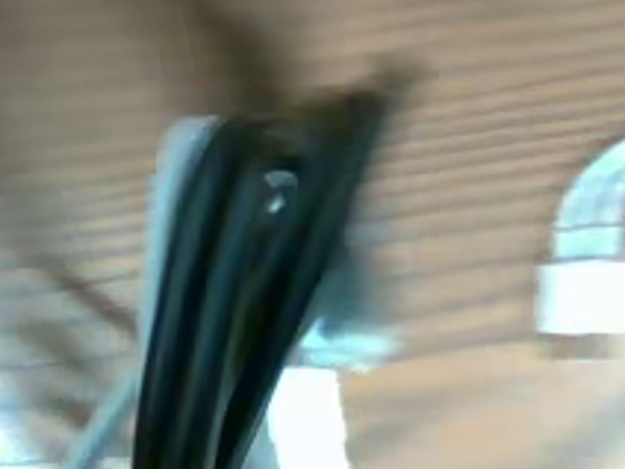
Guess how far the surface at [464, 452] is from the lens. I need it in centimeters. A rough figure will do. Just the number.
24
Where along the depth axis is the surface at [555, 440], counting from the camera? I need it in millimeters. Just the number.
255
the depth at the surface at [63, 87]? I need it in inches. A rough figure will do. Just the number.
7
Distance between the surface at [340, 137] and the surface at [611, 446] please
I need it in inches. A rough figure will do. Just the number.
5
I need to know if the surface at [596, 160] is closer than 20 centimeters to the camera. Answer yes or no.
no
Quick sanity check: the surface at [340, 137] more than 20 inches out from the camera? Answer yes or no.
no
